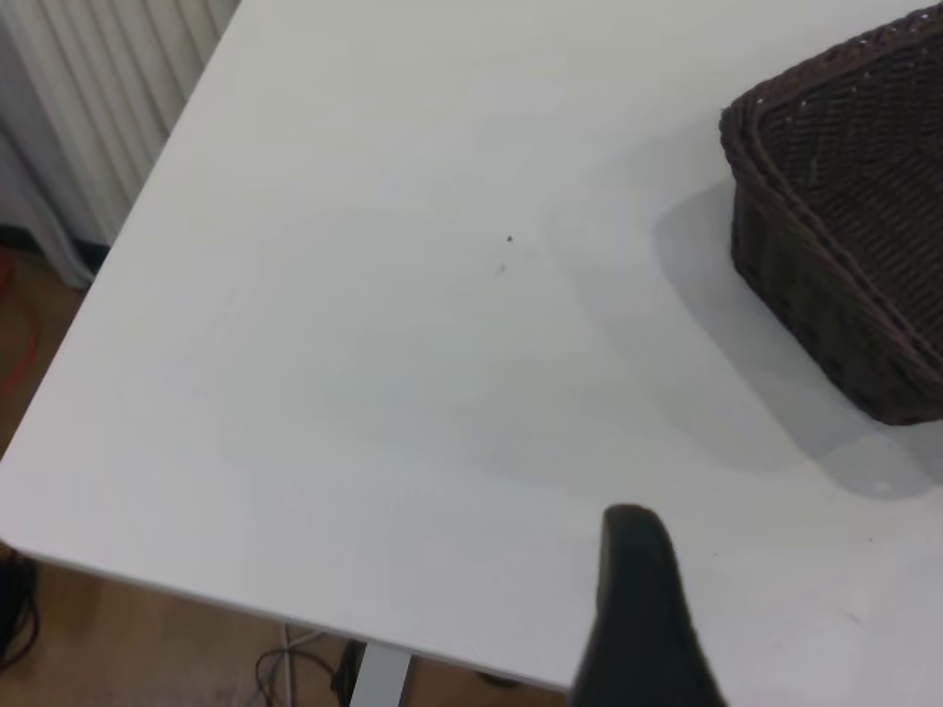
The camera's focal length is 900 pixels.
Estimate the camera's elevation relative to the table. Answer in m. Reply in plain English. The camera is at 0.421 meters.
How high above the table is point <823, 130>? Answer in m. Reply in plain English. Its height is 0.060 meters.
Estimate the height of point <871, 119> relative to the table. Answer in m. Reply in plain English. It's 0.052 meters up.
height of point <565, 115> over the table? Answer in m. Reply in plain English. It's 0.000 meters up.
